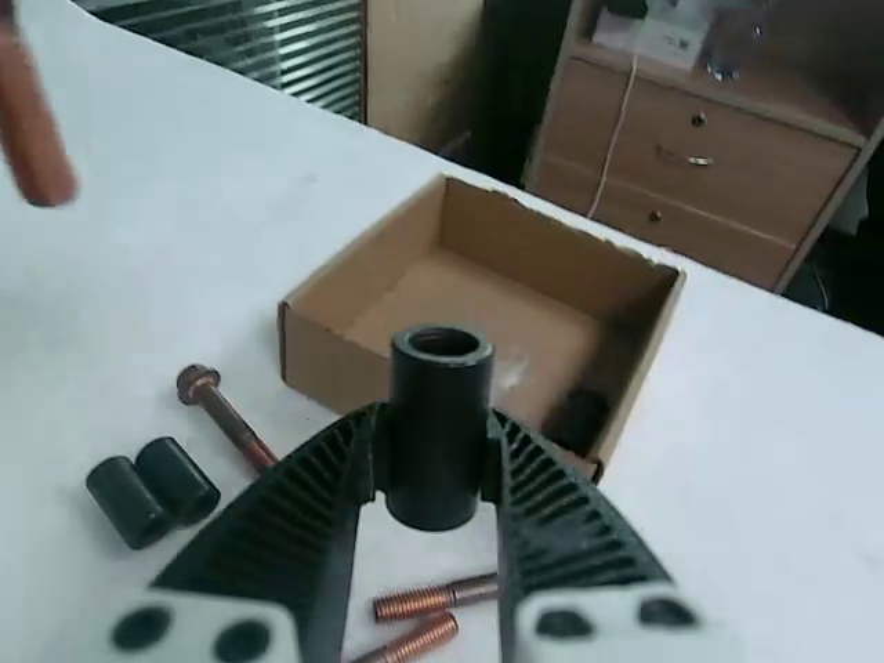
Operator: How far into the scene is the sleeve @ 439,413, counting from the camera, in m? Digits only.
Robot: 0.119
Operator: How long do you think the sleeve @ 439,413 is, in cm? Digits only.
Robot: 4.2
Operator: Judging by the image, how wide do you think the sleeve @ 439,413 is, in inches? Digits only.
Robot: 0.9
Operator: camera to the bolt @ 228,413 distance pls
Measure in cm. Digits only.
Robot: 27.4
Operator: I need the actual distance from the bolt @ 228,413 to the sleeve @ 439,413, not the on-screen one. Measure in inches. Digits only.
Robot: 7.3
